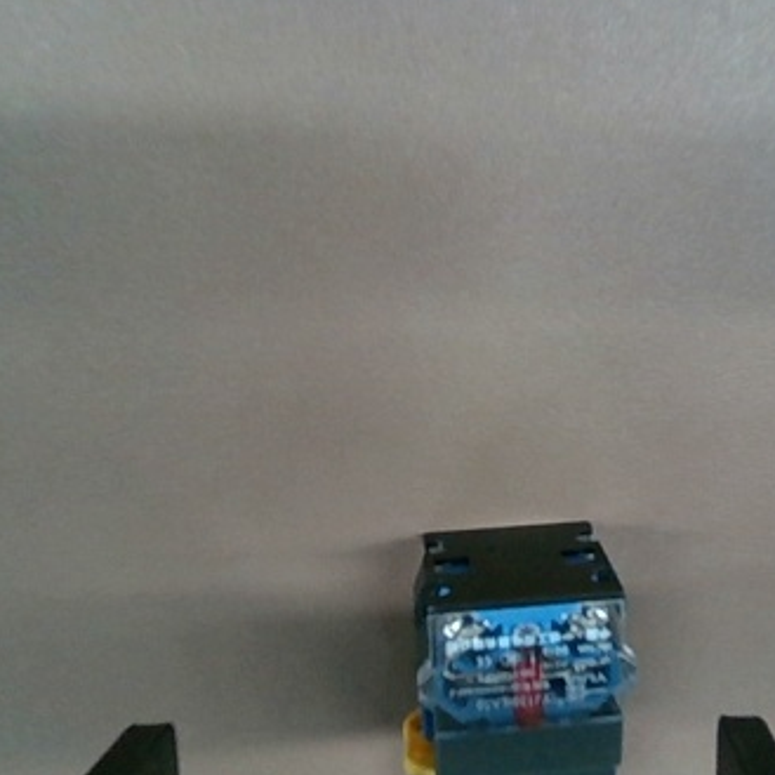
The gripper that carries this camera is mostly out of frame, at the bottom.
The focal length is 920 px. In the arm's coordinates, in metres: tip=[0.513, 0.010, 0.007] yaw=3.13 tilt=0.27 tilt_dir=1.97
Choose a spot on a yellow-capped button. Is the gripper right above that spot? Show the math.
Yellow-capped button: at (526, 764)
Where the gripper would land: (454, 739)
Gap right in the picture ≈ 0.012 m
Gap up in the picture ≈ 0.000 m
Picture right, in the arm's axes = (cos(yaw), sin(yaw)) = (cos(3.13), sin(3.13)) = (-1.000, 0.012)
Picture up, in the arm's axes = (-sin(yaw), cos(yaw)) = (-0.012, -1.000)
Move = gap right · picture right + gap up · picture up = 0.012 · (-1.000, 0.012) + 0.000 · (-0.012, -1.000) = (-0.012, 0.000) m
Goal = tip + move = (0.513, 0.010) + (-0.012, 0.000) = (0.501, 0.010) m
Length of the move = √((-0.012)² + 0.000²) = 0.012 m
Lined up (within 0.02 m)? 0.012 < 0.02, so yes
